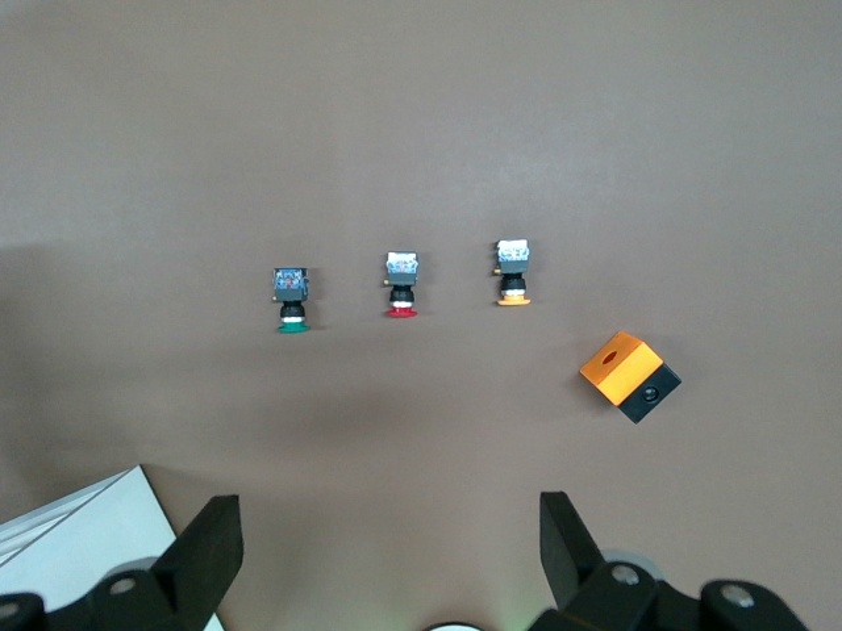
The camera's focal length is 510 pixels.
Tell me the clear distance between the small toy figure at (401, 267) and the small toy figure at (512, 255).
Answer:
9.6 centimeters
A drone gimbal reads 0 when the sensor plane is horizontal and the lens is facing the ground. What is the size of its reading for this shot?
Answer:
9°
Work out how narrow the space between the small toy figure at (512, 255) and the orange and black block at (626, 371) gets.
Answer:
10.4 centimeters
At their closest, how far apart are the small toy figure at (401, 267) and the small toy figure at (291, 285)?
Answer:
9.5 centimeters
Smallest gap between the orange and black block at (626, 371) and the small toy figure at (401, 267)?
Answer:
20.9 centimeters
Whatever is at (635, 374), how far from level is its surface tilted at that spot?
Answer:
4°
